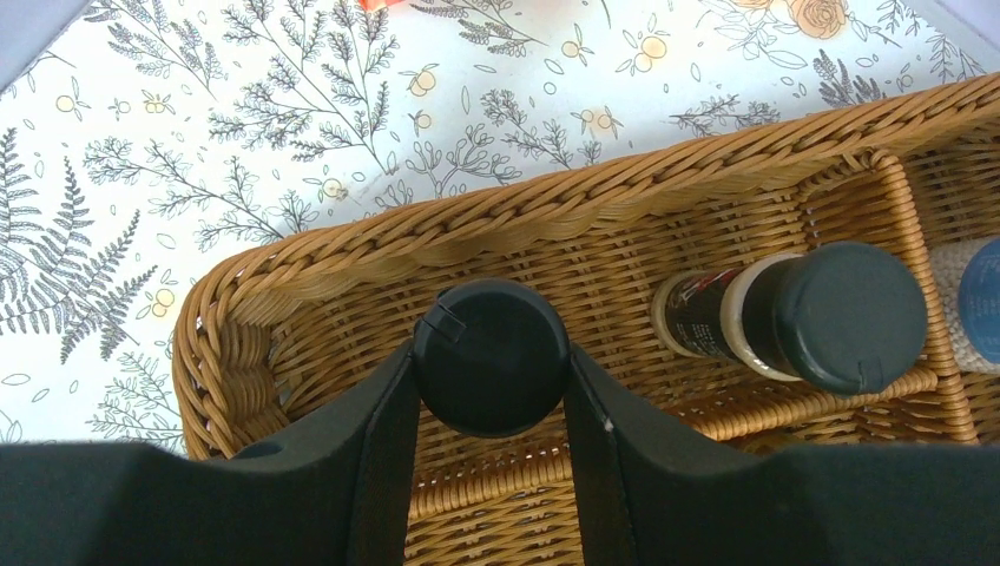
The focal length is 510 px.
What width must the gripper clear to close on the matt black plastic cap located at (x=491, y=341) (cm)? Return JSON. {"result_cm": 3.8}
